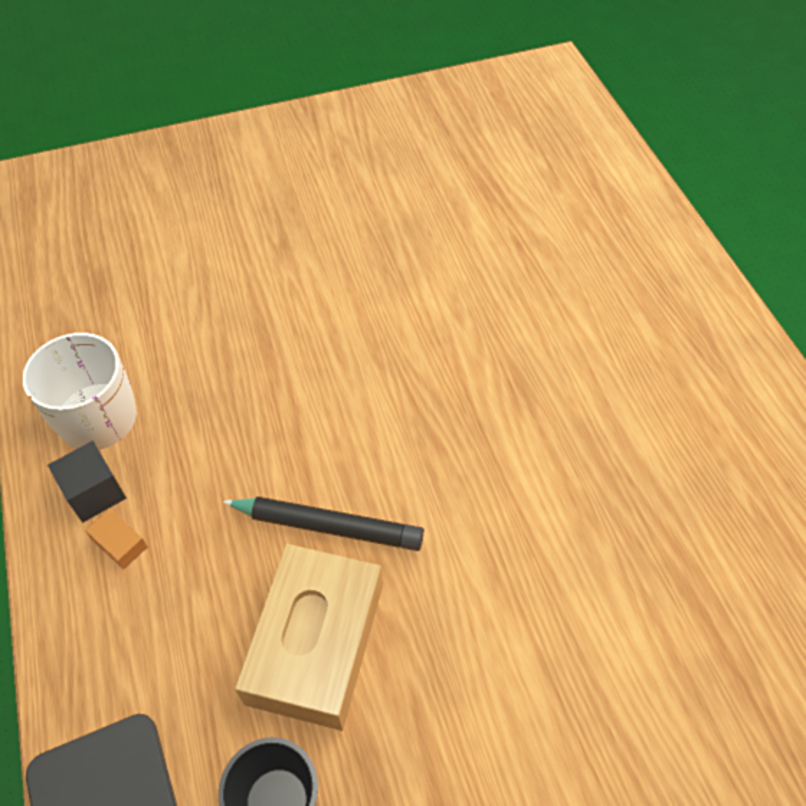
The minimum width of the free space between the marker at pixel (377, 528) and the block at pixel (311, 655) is 0.02 m.
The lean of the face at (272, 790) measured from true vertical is 90 degrees.
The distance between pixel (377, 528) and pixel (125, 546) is 0.16 m.
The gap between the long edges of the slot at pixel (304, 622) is 0.02 m.
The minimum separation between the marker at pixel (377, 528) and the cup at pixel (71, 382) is 0.09 m.
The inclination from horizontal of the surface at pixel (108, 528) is 0 degrees.
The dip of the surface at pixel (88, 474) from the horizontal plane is 0 degrees.
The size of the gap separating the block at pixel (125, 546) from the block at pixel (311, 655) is 0.09 m.
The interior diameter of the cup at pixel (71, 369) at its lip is 0.06 m.
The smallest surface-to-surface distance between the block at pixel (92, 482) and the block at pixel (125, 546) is 0.01 m.
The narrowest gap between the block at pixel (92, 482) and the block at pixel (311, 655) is 0.12 m.
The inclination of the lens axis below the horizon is 56 degrees.
